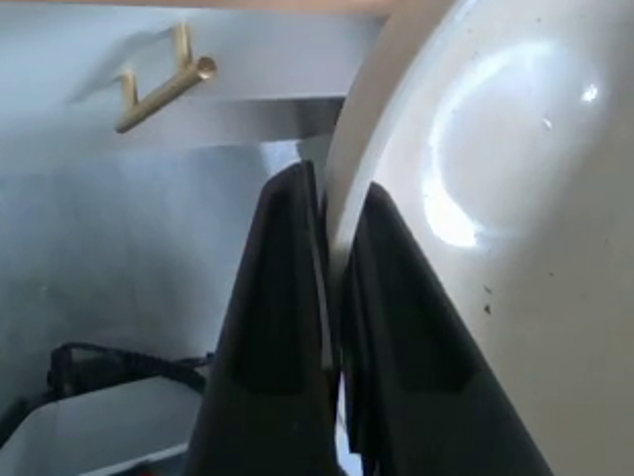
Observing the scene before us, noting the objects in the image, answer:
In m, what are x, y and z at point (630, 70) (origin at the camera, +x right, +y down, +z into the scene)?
(0.073, -0.039, 0.158)

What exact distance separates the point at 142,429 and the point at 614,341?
0.82 metres

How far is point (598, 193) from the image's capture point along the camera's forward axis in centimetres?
17.0

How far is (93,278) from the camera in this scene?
0.95 metres

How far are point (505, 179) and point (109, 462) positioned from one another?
820mm

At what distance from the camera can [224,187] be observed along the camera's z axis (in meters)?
1.04

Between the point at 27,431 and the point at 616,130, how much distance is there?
2.804 ft

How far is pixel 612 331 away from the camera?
0.17m

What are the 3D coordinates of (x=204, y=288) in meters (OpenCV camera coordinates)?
(-0.177, 0.078, 1.037)

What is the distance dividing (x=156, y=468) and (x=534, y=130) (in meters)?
0.82

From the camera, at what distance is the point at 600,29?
0.495 feet

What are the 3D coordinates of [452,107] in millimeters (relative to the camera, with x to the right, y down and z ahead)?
(30, -29, 149)

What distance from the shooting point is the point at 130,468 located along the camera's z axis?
0.86m

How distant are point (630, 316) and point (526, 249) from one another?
0.101 feet

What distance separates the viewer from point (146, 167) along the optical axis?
974 millimetres

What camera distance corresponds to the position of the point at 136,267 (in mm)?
979

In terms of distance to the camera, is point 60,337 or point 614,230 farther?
point 60,337

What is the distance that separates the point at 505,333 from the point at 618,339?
0.093 feet

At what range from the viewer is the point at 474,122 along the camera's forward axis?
6.04 inches
